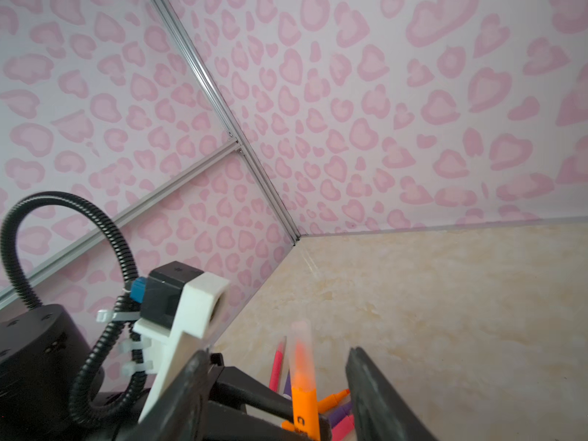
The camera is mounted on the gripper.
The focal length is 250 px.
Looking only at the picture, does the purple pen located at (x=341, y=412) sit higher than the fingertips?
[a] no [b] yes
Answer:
[a] no
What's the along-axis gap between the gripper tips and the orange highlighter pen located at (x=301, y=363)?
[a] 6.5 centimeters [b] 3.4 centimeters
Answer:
[b] 3.4 centimeters
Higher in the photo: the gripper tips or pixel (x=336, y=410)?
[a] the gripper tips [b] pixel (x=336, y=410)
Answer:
[a] the gripper tips
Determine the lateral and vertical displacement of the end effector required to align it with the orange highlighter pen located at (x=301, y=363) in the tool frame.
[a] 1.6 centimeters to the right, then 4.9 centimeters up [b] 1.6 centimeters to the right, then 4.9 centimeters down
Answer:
[b] 1.6 centimeters to the right, then 4.9 centimeters down
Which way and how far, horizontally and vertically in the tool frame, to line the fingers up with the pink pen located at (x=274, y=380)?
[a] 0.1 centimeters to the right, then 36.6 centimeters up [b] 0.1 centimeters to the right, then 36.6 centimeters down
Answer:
[b] 0.1 centimeters to the right, then 36.6 centimeters down
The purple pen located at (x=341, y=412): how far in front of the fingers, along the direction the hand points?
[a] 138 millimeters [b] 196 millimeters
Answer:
[a] 138 millimeters
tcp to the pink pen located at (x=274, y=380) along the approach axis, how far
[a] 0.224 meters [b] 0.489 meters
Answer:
[a] 0.224 meters
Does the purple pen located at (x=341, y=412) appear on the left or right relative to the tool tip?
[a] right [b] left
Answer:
[a] right
